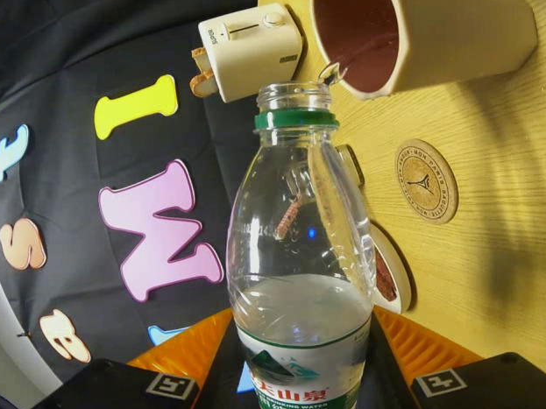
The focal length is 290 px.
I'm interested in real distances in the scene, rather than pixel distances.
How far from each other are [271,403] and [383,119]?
31.8cm

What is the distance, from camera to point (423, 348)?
3.54 inches

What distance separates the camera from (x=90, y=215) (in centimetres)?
69.7

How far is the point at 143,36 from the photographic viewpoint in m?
0.77

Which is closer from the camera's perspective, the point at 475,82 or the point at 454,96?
the point at 475,82

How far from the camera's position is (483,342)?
0.23m

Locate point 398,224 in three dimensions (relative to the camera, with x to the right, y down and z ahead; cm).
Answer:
(16.7, 3.3, 35.9)

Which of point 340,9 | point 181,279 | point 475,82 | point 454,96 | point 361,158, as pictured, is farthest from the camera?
point 181,279

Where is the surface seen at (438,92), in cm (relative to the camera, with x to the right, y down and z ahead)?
(13.4, -10.7, 19.1)

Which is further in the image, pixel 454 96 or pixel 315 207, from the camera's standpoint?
pixel 454 96

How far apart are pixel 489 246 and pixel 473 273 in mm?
50

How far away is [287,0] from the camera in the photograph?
382 mm

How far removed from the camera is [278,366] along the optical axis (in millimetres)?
99

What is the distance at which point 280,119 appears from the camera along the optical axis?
0.318 feet

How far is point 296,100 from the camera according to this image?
0.10 metres

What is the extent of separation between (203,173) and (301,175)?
61.6 cm

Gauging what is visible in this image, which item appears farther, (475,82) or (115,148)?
(115,148)

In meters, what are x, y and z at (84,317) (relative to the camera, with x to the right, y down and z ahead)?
(-0.593, 0.399, 0.676)

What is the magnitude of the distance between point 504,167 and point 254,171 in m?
0.18

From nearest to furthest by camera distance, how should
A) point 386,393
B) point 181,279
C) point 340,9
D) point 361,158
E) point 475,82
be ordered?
point 386,393, point 340,9, point 475,82, point 361,158, point 181,279

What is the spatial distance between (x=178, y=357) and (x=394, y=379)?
8.1 centimetres

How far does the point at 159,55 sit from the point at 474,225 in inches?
37.44

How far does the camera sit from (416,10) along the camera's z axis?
0.07 meters
